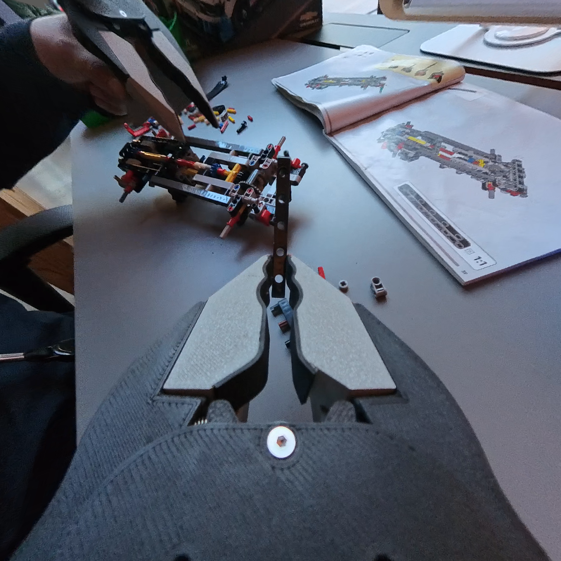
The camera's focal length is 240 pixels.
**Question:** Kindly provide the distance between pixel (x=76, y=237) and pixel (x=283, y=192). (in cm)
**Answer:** 32.9 centimeters

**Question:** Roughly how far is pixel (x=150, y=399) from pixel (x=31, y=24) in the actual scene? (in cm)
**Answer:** 40.3 centimeters

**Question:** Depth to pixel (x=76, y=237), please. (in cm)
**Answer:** 31.9 centimeters

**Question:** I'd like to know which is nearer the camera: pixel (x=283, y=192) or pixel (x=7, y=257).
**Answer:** pixel (x=283, y=192)

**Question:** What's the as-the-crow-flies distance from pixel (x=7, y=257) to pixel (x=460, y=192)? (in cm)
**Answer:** 60.3 centimeters

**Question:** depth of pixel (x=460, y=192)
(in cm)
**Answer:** 21.4 centimeters

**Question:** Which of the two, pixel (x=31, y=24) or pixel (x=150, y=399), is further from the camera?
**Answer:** pixel (x=31, y=24)

